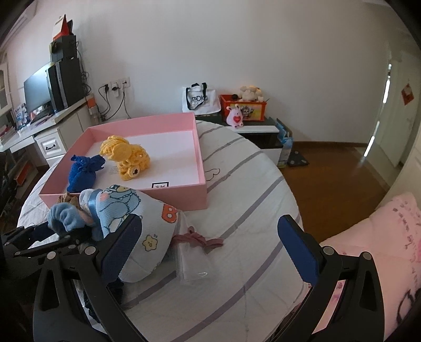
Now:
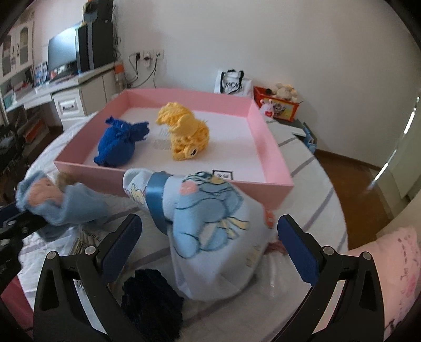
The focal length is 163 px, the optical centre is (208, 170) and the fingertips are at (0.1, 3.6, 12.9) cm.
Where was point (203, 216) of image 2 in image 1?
[113, 214]
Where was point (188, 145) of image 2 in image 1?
[128, 167]
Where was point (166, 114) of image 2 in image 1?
[105, 146]
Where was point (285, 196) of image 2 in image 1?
[207, 195]
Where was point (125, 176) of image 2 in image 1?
[80, 196]
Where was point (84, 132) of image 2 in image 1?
[58, 170]
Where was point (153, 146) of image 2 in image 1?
[110, 173]
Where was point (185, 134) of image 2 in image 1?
[123, 159]
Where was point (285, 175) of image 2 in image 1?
[201, 177]
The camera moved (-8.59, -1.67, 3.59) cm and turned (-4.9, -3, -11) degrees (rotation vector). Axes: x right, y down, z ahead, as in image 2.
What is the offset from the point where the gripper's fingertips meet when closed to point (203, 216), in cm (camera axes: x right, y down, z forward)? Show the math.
In image 1: (113, 214)
Lens distortion: too large to triangulate
Depth ≈ 9.9 cm
Right of the camera = (x - centre x) · depth / focal length = (203 - 208) · 9.9 / 163 = -0.3 cm
Down from the camera = (y - centre y) · depth / focal length = (216 - 170) · 9.9 / 163 = 2.8 cm
Offset = (right, down, depth) - fingertips = (-0.3, 2.8, 9.9) - (0.1, 3.6, 12.9) = (-0.4, -0.8, -3.0) cm
Between the fingers? maybe
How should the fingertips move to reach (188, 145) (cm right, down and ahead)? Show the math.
In image 1: (128, 167)
Lens distortion: too large to triangulate
Depth ≈ 21.7 cm
Right of the camera ≈ -2.8 cm
Down from the camera ≈ -3.4 cm
Offset = (right, down, depth) - fingertips = (-2.8, -3.4, 21.7) - (0.1, 3.6, 12.9) = (-2.9, -7.0, 8.8) cm
Between the fingers? no
